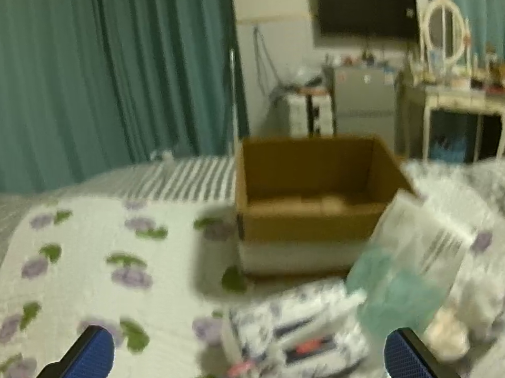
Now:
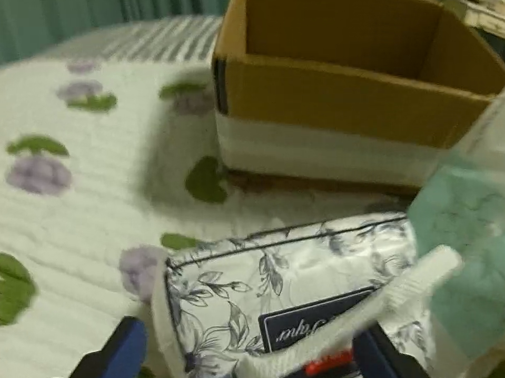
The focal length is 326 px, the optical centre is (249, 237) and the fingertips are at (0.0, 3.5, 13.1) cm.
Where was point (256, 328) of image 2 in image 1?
[271, 334]
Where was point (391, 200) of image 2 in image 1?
[338, 276]
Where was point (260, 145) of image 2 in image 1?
[263, 257]
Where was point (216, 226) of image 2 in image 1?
[241, 305]
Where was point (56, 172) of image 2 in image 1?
[142, 276]
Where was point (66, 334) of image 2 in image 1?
[170, 359]
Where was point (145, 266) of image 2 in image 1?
[207, 327]
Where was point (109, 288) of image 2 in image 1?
[189, 338]
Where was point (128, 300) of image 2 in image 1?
[200, 344]
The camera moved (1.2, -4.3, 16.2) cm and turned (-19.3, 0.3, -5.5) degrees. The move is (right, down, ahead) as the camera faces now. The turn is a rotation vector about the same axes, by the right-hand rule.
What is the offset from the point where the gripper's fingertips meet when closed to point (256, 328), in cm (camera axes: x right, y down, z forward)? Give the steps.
Match in image 1: (271, 334)
Lens distortion: small
Without the rotation = (271, 334) rotated by (19.3, -0.3, 5.5) degrees = (265, 223)
Shift in y = 223 - 328 = -105 px
Pixels from centre = 223 - 237 = -14 px
Depth = (focal length * move down - pixels from centre * move ahead) / shift = (326 * (-4.3) - (-14) * 16.2) / (-105) = (-1401.8 - (-226.8)) / (-105) = -1175 / (-105) = 11.2 cm
Right of the camera = (x - centre x) * depth / focal length = (256 - 249) * 11.2 / 326 = 0.2 cm
Down from the camera = (y - centre y) * depth / focal length = (328 - 237) * 11.2 / 326 = 3.1 cm
Offset = (right, down, depth) - fingertips = (0.2, 3.1, 11.2) - (0.0, 3.5, 13.1) = (0.2, -0.4, -1.9) cm
Between the fingers? yes
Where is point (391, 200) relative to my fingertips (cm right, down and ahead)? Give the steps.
Match in image 1: (338, 276)
Lens distortion: too large to triangulate
Depth: about 23.9 cm
Right of the camera: about 11.3 cm
Down from the camera: about -2.9 cm
Offset = (right, down, depth) - fingertips = (11.3, -2.9, 23.9) - (0.0, 3.5, 13.1) = (11.3, -6.4, 10.8) cm
Between the fingers? no
